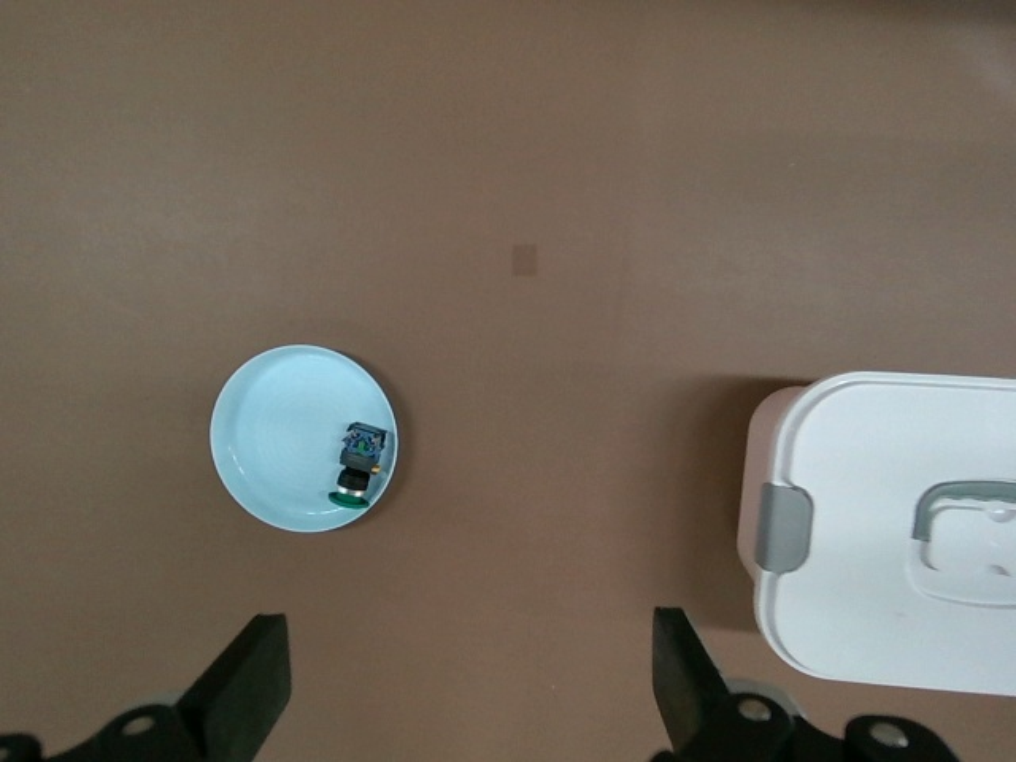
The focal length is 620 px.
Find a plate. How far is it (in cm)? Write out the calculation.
Position in the image: (270, 451)
Opposite edges: (236, 371), (372, 507)
Apparent span = √((372 - 236)² + (507 - 371)²) = 192 px
Physical span ≈ 18.6 cm
Distance from the camera = focal length × physical span / apparent span = 620 × 18.6 / 192 = 60.1 cm
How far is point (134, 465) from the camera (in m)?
0.623
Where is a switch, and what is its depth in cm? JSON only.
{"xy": [357, 462], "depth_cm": 58.4}
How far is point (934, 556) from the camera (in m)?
0.449
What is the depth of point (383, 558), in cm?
62.5
